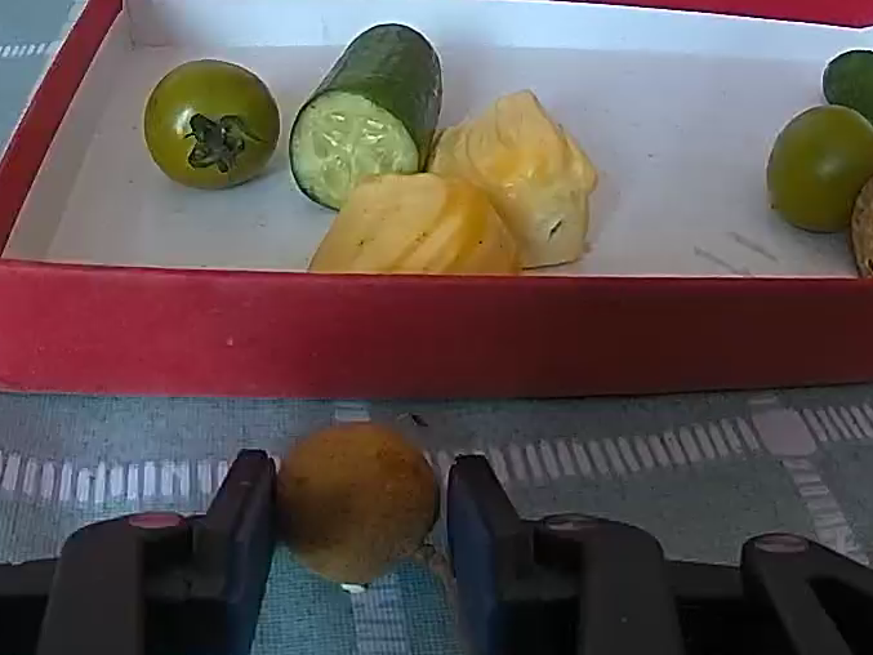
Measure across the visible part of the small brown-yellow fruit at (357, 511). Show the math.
Real size ≈ 2.6 cm
Opposite edges: (357, 422), (357, 587)
Size in pixels = 587 − 422 = 165 px
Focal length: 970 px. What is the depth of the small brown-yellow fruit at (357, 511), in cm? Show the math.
Depth = focal length × real size ÷ size in pixels = 970 × 2.6 ÷ 165 = 15.3 cm
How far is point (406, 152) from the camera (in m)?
0.229
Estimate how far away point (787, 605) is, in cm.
7.8
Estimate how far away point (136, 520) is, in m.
0.101
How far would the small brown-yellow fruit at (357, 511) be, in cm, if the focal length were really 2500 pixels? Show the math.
Depth = focal length × real size ÷ size in pixels = 2500 × 2.6 ÷ 165 = 39.4 cm
